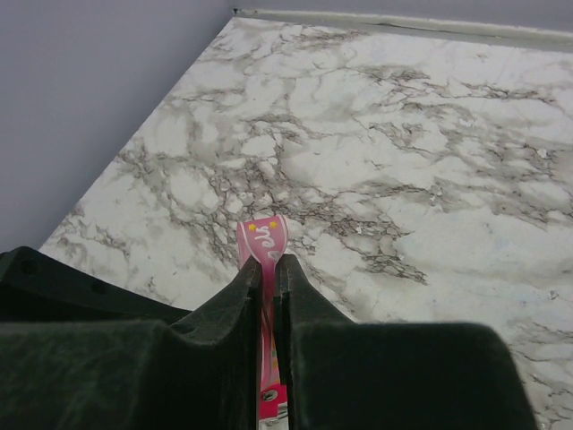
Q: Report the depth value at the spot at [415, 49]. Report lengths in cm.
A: Roughly 49 centimetres
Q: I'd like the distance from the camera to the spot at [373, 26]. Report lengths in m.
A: Roughly 0.55 metres
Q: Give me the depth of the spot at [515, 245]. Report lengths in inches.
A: Roughly 13 inches
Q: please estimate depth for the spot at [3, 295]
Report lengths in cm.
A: Roughly 15 centimetres
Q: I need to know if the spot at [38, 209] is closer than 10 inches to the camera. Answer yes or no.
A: No
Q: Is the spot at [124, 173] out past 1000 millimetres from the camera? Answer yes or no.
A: No
